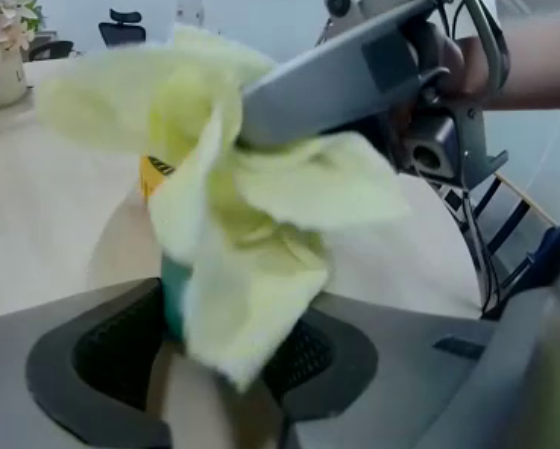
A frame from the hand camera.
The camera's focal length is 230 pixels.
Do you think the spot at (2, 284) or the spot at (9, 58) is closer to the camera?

The spot at (2, 284) sits closer.

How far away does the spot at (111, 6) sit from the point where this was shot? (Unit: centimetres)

Roughly 139.8 centimetres.

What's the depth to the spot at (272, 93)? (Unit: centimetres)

Maybe 7.0 centimetres.

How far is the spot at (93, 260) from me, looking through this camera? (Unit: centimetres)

10.5 centimetres, roughly.

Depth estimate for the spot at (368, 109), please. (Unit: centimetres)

Looks like 7.9 centimetres.

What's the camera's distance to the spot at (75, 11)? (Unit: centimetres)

It's about 125.0 centimetres away.

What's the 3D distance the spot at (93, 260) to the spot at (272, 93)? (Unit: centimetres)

Estimated: 12.8 centimetres.

